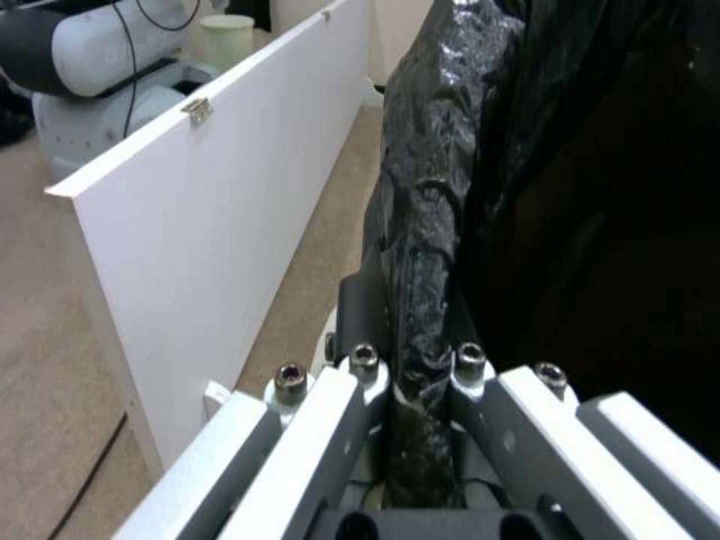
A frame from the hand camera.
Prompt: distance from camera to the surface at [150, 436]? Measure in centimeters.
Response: Roughly 46.6 centimeters.

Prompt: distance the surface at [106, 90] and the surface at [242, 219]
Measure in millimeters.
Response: ~708 millimeters

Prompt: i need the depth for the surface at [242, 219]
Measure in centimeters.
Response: Maybe 66.2 centimeters.

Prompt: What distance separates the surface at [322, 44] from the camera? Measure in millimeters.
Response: 1039 millimeters.

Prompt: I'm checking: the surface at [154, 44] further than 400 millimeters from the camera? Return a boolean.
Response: True

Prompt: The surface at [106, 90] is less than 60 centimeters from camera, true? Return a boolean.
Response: False

